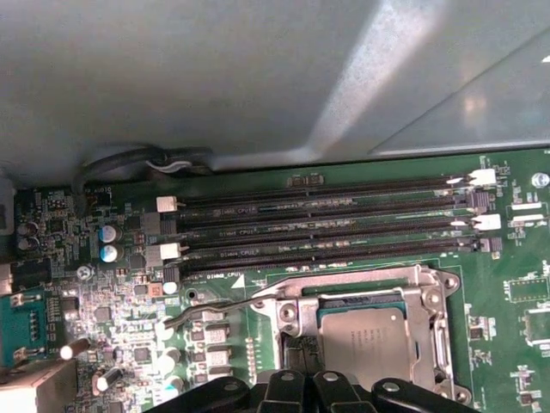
Looking at this photo, would you say the spot at (x=368, y=194) is nearer to the camera than the spot at (x=198, y=85)? Write 1 for yes and 0 for no.
0
Find the depth of the cpu cover at (x=361, y=298). Answer in a sentence.
It's roughly 16.2 cm from the lens.
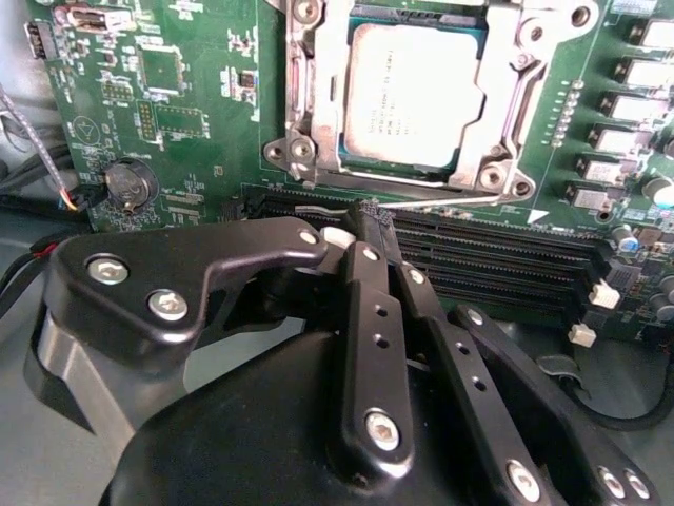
Looking at this photo, would you say the cpu at (x=417, y=96) is nearer to the camera than the spot at (x=289, y=200)? Write 1 for yes and 0 for no.
1
Find the depth of the spot at (x=189, y=216). Answer in a sentence.
It's roughly 19.1 cm from the lens.
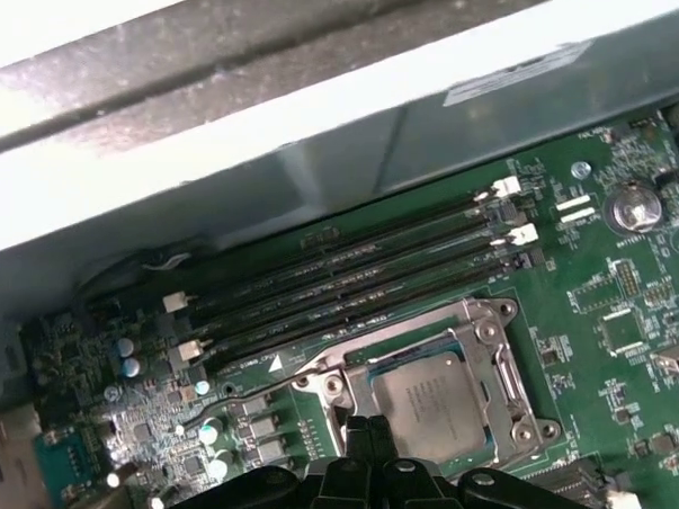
Looking at this photo, would you say the spot at (x=5, y=124) is nearer to the camera than the spot at (x=202, y=489)? Write 1 for yes and 0 for no.
1
Find the depth of the cpu cover at (x=506, y=359). Answer in a sentence.
It's roughly 18.8 cm from the lens.
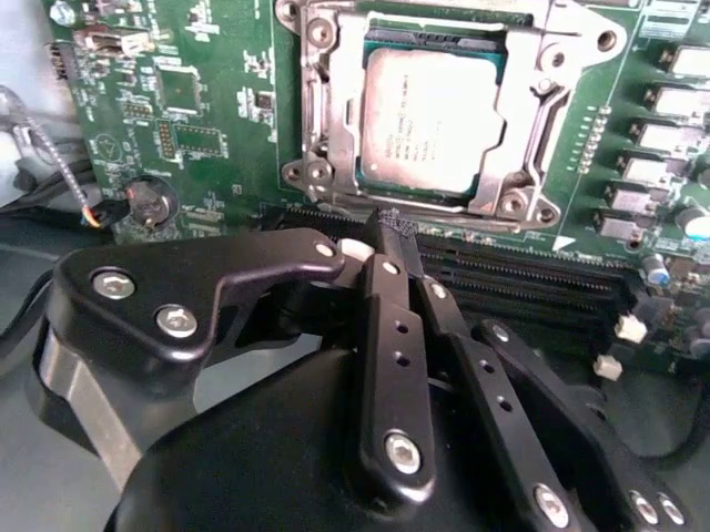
Looking at this photo, would you say the spot at (x=487, y=304) is nearer to the camera than the cpu cover at (x=527, y=111)? Write 1 for yes and 0 for no.
0
Find the depth of the spot at (x=368, y=406). Answer in a sentence.
It's roughly 6.8 cm from the lens.
